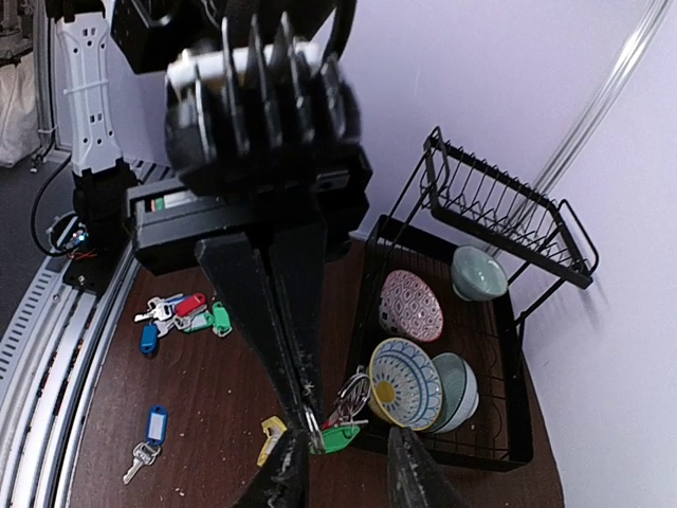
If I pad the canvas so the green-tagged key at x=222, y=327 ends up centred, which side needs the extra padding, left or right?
Left.
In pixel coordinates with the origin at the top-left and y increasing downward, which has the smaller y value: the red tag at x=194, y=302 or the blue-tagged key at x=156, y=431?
The red tag.
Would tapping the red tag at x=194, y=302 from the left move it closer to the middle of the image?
Yes.
